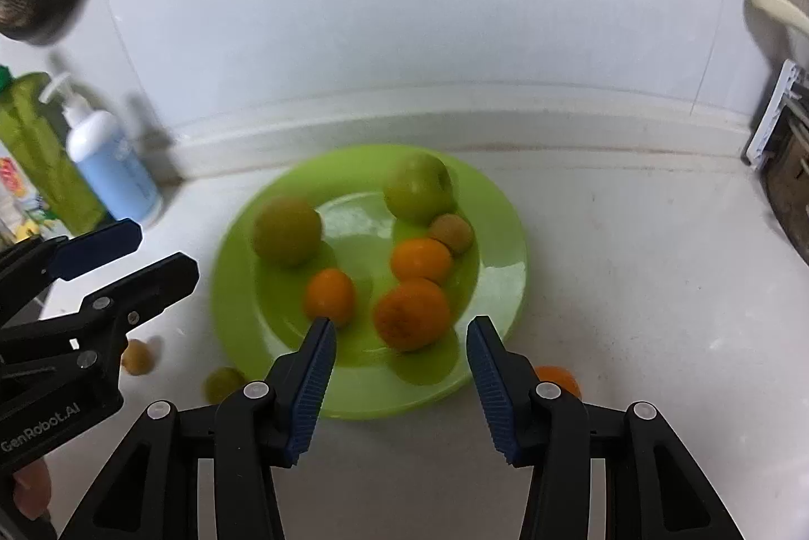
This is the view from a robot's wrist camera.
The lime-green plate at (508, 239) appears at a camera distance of 0.22 metres.
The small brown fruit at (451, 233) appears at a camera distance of 0.22 metres.
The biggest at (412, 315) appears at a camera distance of 0.17 metres.
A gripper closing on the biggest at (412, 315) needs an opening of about 0.04 metres.
